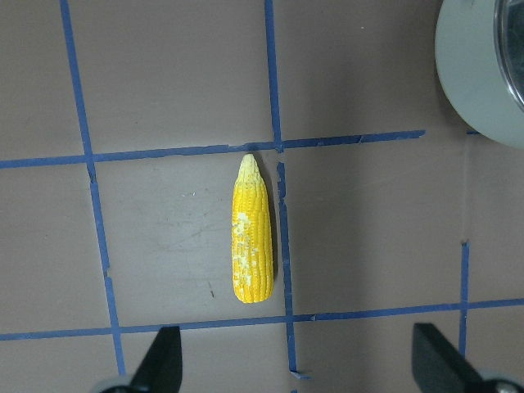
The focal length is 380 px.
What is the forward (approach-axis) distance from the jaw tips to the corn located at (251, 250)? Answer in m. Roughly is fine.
0.30 m
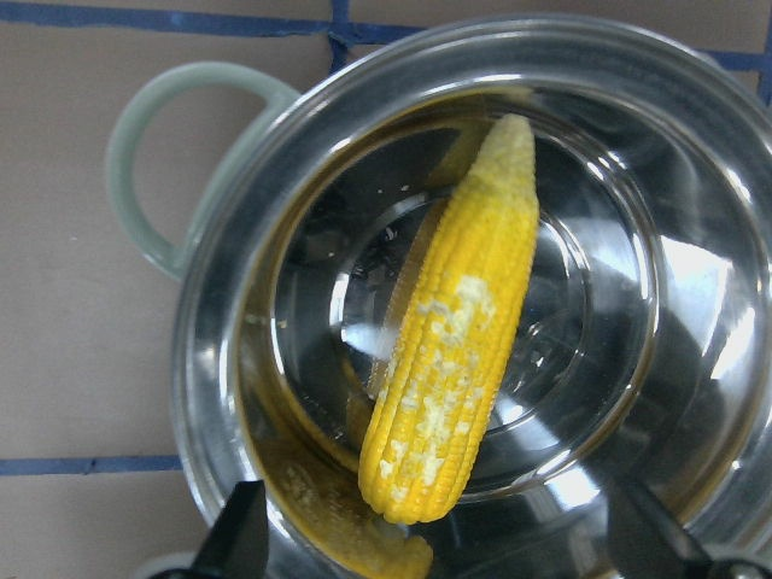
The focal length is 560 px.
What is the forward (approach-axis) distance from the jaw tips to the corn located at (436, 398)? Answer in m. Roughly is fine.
0.07 m
